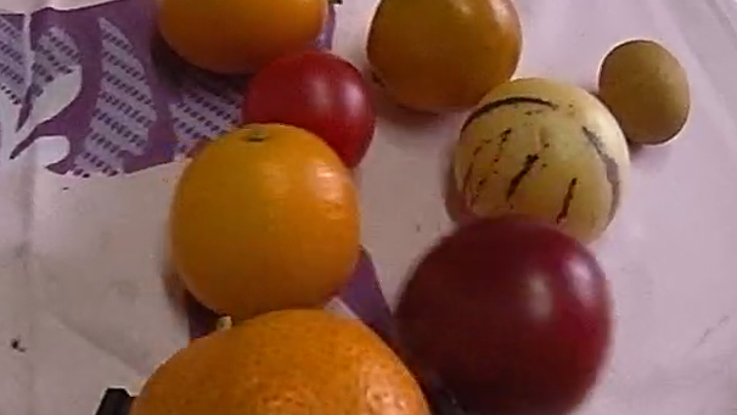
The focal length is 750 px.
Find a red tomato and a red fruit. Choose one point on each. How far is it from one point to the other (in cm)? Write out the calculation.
Red tomato: at (315, 90), depth: about 15.6 cm
Red fruit: at (504, 315), depth: about 11.7 cm
Offset in the image plane: about 5.2 cm
Depth offset = 15.6 - 11.7 = 3.9 cm
Distance = sqrt(offset in the image plane^2 + depth offset^2) = sqrt(5.2^2 + 3.9^2) = 6.5 cm
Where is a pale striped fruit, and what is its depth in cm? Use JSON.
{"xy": [538, 151], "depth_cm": 14.8}
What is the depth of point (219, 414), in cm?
9.1
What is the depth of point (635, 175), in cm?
18.6
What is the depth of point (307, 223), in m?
0.128
